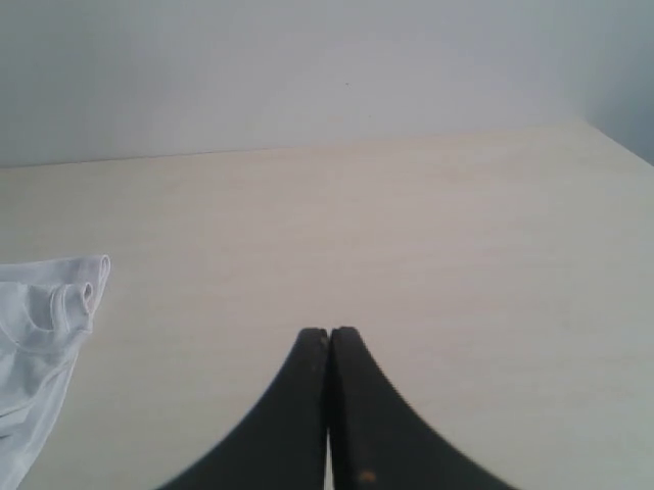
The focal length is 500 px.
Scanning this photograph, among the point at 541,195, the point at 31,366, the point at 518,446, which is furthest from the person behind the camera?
the point at 541,195

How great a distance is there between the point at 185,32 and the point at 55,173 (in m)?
0.235

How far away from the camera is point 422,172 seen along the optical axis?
58.0cm

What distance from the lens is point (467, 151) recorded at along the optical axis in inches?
24.47

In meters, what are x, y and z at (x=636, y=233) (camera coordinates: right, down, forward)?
(0.284, 0.006, 0.464)

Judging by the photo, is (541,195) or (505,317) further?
(541,195)

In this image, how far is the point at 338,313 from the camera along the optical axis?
1.271 feet

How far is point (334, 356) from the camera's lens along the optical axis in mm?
100

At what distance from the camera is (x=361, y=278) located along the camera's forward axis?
1.388 feet

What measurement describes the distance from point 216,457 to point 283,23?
21.70 inches

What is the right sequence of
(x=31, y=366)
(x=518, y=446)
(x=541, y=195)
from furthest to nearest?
1. (x=541, y=195)
2. (x=31, y=366)
3. (x=518, y=446)

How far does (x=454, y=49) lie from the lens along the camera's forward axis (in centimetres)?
59.8

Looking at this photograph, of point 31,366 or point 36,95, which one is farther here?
point 36,95

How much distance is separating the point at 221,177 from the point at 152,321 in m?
0.238

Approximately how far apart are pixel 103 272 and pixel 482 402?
0.314 m

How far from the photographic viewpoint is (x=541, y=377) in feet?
1.087

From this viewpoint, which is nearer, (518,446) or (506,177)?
(518,446)

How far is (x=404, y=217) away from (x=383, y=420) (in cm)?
42.9

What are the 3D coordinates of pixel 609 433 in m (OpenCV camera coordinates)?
(0.166, 0.121, 0.296)

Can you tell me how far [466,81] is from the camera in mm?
626

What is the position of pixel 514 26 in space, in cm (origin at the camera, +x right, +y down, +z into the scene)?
(21.9, -23.2, 58.7)

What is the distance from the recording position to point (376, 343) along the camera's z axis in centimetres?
36.0

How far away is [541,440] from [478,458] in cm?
4.0
